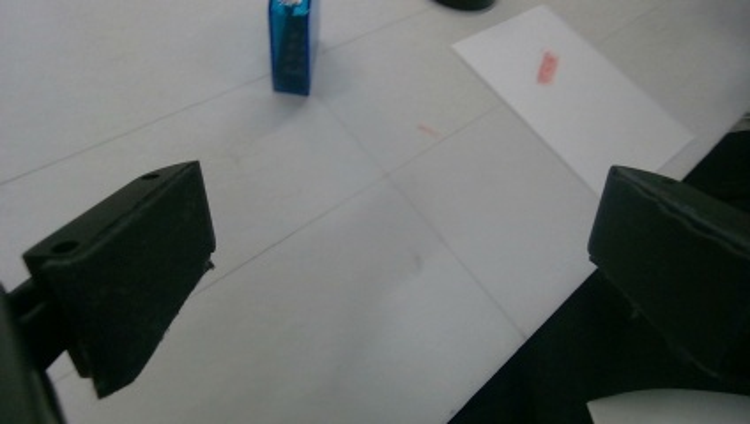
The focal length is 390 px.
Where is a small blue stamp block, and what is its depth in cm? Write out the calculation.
Position in the image: (292, 43)
Edges: (269, 47), (310, 47)
Size in the image = 310 - 269 = 41 px
Actual size ≈ 2.1 cm
Depth = focal length · actual size / size in the image = 390 · 2.1 / 41 = 20.0 cm
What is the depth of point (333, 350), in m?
0.164
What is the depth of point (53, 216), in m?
0.168
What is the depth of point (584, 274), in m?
0.204
